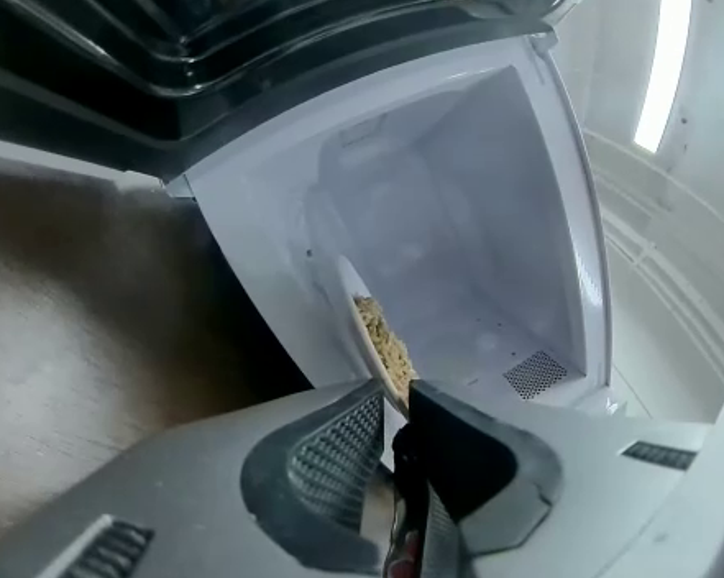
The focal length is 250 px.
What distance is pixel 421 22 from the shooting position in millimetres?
64

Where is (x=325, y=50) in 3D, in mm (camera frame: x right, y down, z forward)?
(-17, -89, 69)

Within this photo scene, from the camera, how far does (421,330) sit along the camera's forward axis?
0.388 m

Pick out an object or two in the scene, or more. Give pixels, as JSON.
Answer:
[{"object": "plate", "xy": [352, 288]}]

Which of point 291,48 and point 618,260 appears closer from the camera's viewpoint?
point 291,48

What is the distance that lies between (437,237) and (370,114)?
0.959 feet

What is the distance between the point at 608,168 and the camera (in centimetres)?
160.5

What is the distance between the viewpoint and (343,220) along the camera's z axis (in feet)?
1.249

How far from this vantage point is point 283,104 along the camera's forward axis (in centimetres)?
9.2

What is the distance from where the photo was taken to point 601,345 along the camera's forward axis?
0.169m

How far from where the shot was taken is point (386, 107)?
0.111m

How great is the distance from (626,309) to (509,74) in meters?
2.709

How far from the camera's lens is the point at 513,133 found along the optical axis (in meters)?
0.131

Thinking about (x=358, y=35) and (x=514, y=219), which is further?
(x=514, y=219)

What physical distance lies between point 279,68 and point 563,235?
0.196 metres

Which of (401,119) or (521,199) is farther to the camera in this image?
(401,119)

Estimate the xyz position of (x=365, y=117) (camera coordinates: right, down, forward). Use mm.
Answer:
(-1, -90, 113)

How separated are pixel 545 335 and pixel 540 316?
0.027 m
